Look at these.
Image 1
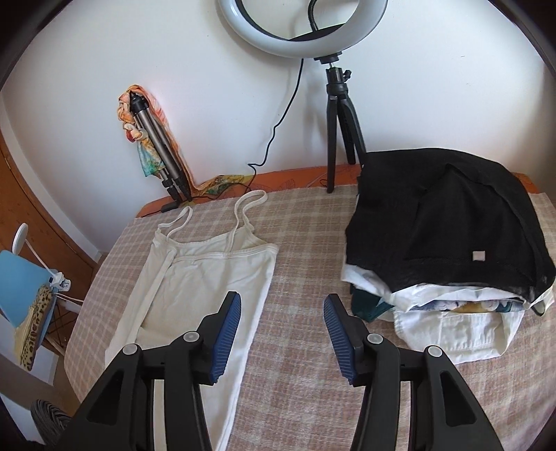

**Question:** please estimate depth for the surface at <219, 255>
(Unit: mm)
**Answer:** Approximately 336 millimeters.

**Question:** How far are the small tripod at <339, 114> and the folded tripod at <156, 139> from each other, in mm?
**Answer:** The distance is about 386 millimeters.

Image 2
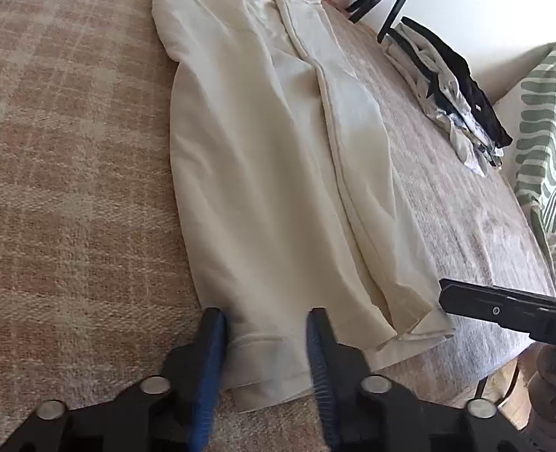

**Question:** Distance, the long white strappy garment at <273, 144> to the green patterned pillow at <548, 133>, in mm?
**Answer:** About 966 millimeters apart.

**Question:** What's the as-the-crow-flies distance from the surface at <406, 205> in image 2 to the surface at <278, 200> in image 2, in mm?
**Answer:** Estimated: 140 millimeters.

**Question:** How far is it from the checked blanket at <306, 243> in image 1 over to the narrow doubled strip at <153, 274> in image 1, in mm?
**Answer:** Best guess: 291 millimeters.

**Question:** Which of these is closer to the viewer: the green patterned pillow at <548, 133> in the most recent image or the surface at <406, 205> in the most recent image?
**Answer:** The surface at <406, 205> in the most recent image is closest.

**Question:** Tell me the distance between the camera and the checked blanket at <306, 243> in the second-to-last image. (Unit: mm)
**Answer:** The depth is 299 millimeters.

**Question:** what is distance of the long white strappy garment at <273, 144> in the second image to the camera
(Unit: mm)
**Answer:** 185 millimeters, roughly.

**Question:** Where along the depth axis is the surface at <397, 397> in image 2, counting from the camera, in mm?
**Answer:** That's 74 millimeters.

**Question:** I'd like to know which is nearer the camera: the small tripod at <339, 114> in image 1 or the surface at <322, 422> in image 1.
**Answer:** The surface at <322, 422> in image 1, I think.

